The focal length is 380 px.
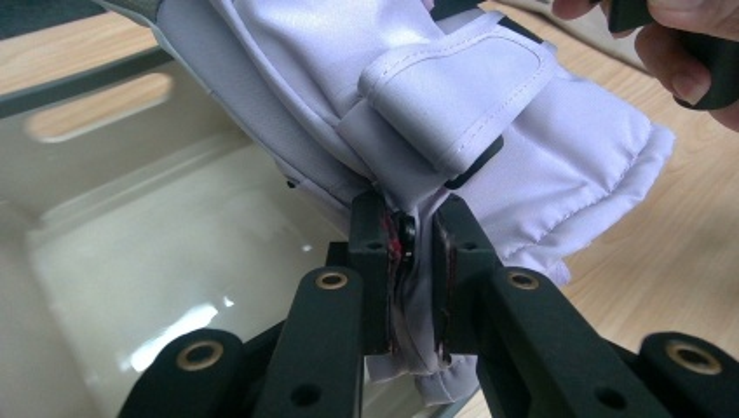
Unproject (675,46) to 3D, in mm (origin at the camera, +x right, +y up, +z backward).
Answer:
(135, 72, -166)

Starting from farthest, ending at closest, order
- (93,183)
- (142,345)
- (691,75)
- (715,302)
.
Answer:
(715,302), (93,183), (142,345), (691,75)

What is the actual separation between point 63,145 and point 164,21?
0.594ft

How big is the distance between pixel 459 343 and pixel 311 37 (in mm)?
84

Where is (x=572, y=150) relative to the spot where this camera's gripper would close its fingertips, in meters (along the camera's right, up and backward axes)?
(0.061, 0.028, -0.018)

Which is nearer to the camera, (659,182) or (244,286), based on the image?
(244,286)

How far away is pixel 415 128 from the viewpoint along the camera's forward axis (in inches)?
3.39

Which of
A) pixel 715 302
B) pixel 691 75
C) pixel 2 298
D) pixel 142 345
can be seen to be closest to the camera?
pixel 691 75

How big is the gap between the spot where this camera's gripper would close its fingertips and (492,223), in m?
0.028

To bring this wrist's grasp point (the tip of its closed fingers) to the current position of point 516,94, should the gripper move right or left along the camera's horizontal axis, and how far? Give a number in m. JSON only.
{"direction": "right", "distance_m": 0.026}

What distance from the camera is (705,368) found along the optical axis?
0.055 meters

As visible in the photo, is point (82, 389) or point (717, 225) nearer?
point (82, 389)

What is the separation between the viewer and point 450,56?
0.095 m

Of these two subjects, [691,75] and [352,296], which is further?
[691,75]

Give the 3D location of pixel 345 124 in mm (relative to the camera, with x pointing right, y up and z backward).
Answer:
(-6, 21, -95)

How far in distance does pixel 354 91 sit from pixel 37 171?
250 millimetres

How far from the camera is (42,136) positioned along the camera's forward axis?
0.227 metres

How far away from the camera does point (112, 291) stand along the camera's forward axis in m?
0.243

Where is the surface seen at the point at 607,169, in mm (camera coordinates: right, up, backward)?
(80, 13, -127)

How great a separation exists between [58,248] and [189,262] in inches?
3.38

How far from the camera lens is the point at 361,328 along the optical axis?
63mm

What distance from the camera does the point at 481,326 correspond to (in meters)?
0.078

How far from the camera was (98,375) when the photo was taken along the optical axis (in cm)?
21.8

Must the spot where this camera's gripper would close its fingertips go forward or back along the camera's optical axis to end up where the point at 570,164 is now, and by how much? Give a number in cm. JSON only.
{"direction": "forward", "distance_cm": 1.8}

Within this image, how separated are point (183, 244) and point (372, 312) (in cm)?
22.8

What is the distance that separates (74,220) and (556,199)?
0.996 ft

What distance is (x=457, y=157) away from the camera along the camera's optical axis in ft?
0.275
